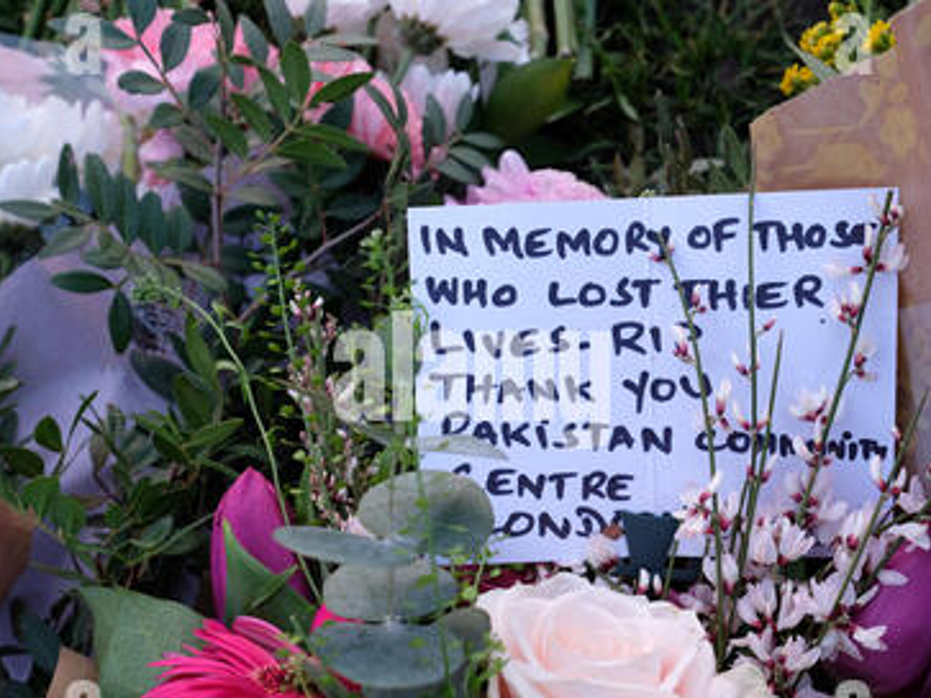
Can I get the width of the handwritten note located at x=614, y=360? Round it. 14 centimetres
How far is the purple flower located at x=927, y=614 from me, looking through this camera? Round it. 42 centimetres
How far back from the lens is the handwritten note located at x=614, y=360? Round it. 46 centimetres
